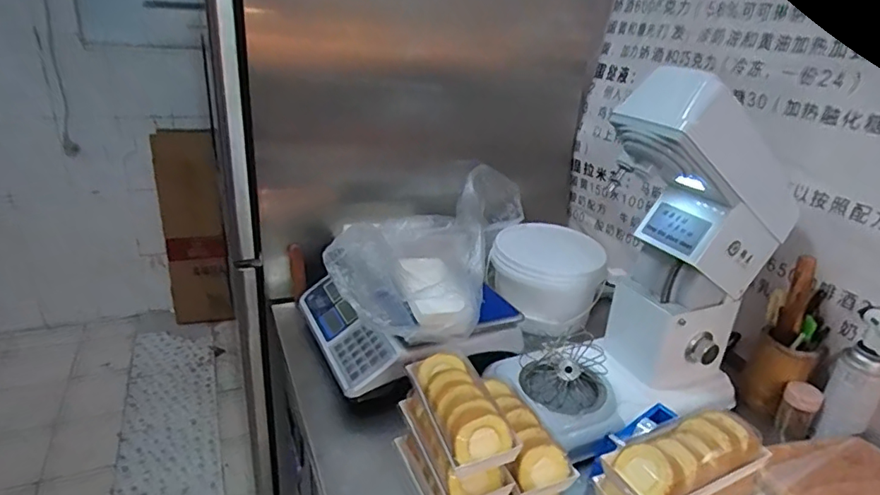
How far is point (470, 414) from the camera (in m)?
0.65
